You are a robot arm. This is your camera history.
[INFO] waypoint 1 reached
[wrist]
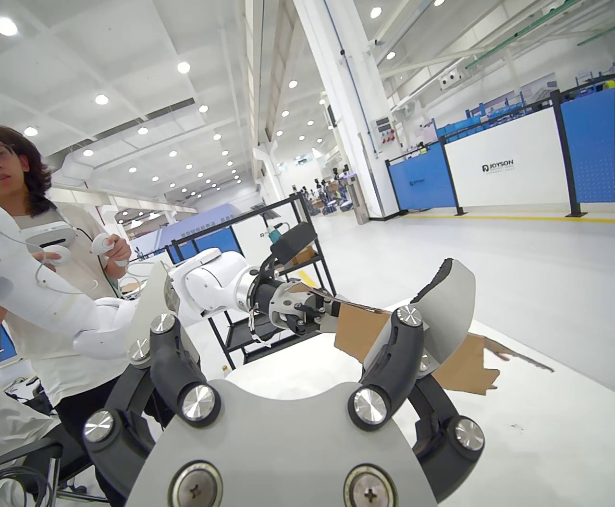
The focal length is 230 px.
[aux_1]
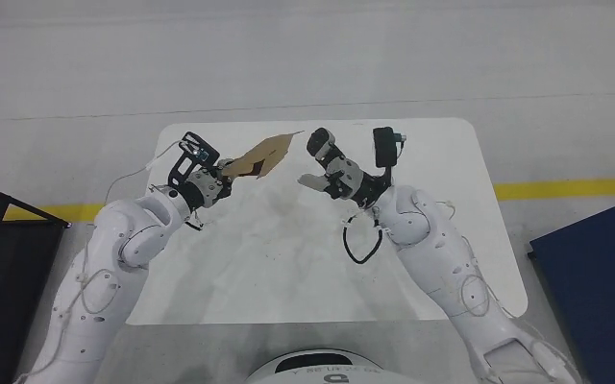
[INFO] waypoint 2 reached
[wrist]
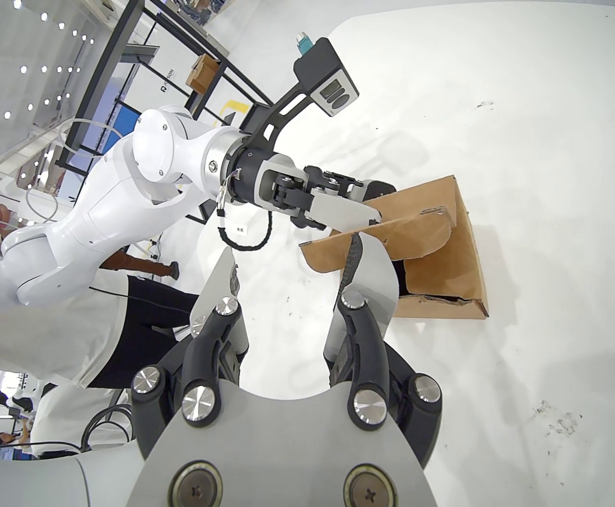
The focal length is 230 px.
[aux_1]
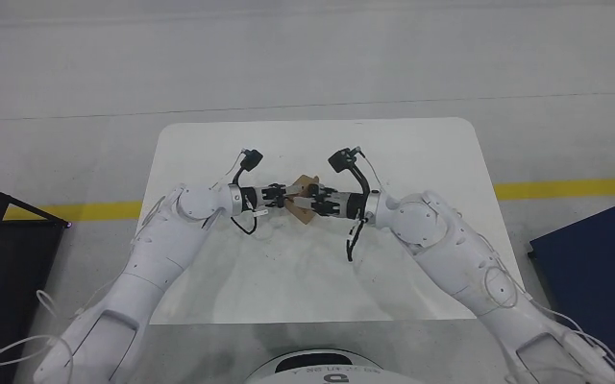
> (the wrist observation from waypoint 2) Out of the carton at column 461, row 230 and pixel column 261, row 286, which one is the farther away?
Pixel column 261, row 286
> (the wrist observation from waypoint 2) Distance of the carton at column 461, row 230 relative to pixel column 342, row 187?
0.12 m
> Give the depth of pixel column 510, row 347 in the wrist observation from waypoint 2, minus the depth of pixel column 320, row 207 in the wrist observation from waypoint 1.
-5.37 m
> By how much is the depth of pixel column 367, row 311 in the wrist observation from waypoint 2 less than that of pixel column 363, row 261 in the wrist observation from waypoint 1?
2.87 m
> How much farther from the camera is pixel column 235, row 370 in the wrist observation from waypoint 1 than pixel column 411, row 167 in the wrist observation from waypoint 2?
0.37 m
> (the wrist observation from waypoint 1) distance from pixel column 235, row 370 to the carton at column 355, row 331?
0.47 m
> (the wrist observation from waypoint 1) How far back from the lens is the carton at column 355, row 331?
0.27 m
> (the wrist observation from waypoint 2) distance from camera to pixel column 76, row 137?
0.95 m
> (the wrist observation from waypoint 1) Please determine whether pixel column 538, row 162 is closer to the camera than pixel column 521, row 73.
Yes
